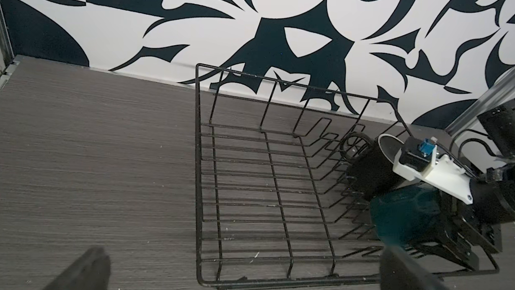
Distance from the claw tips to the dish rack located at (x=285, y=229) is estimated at 39.5 cm.
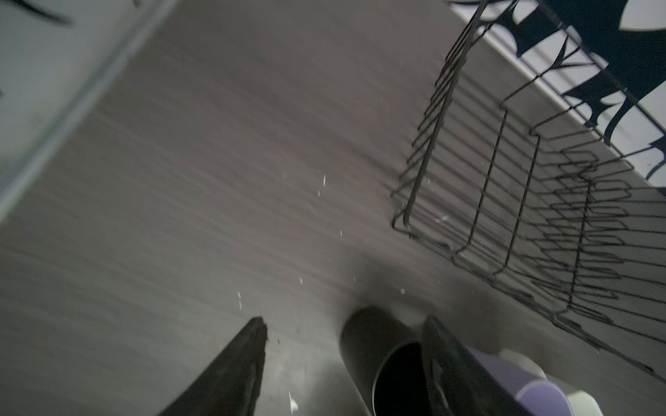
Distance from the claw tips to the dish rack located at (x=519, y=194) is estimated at 43.6 cm.
